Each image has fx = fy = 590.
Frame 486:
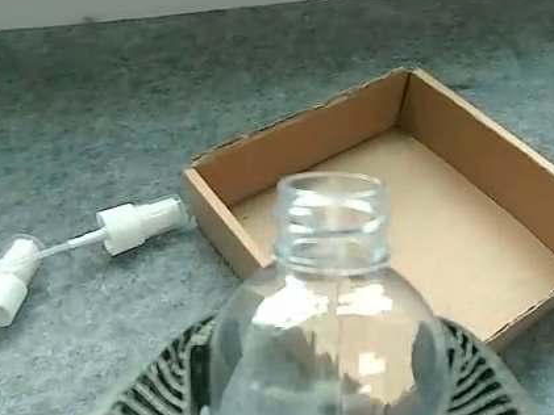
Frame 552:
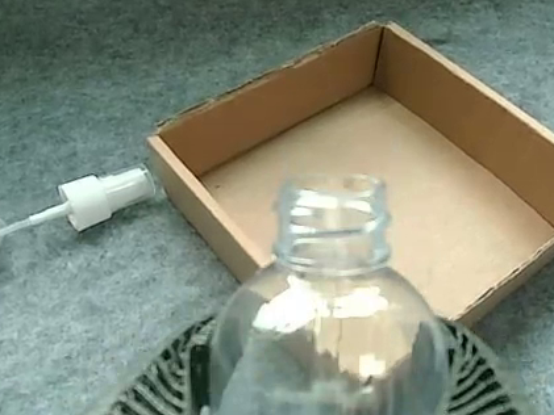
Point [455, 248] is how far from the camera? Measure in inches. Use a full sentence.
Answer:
The depth of point [455, 248] is 11.3 in.
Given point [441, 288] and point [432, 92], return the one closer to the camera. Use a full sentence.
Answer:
Checking point [441, 288] against point [432, 92], the one with less depth is point [441, 288].
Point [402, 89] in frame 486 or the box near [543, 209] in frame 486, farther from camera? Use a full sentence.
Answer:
Of point [402, 89] in frame 486 and the box near [543, 209] in frame 486, the one farther from the camera is point [402, 89] in frame 486.
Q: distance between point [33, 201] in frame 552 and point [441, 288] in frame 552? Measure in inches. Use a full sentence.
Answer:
In the real scene, point [33, 201] in frame 552 and point [441, 288] in frame 552 are separated by 8.2 in, point to point.
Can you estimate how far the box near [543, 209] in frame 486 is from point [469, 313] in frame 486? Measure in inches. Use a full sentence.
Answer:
The distance separating point [469, 313] in frame 486 and the box near [543, 209] in frame 486 is roughly 2.8 in.
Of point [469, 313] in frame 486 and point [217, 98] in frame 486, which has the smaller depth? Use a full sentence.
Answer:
Of point [469, 313] in frame 486 and point [217, 98] in frame 486, the lower depth value goes to point [469, 313] in frame 486.
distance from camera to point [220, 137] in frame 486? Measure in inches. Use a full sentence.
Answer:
The distance between the lens and point [220, 137] in frame 486 is 14.8 in.
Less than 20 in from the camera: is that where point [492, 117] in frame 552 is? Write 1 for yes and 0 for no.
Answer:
1
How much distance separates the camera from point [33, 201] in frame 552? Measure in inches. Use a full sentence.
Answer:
The camera depth at point [33, 201] in frame 552 is 12.4 in.
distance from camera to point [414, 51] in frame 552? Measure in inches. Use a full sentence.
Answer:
Point [414, 51] in frame 552 appears at a camera distance of 12.8 in.
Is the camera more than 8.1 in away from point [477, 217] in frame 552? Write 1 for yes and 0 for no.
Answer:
1
